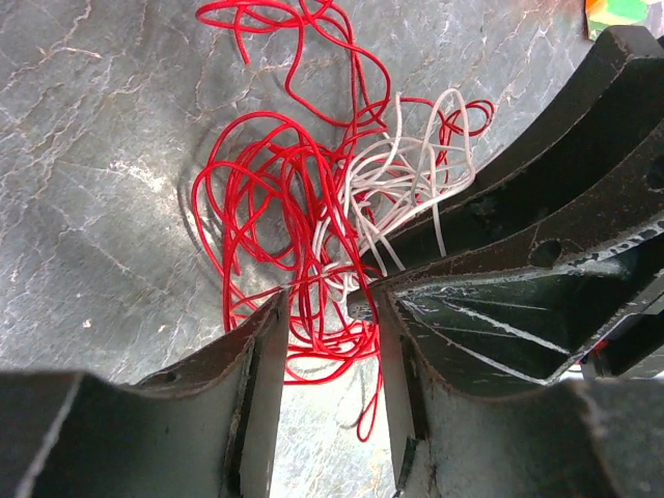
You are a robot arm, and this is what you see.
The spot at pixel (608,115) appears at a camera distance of 0.109 m.
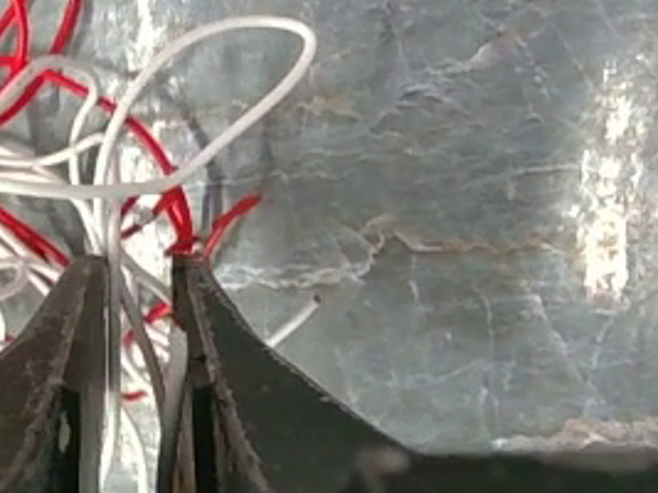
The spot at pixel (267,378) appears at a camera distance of 0.099 m.
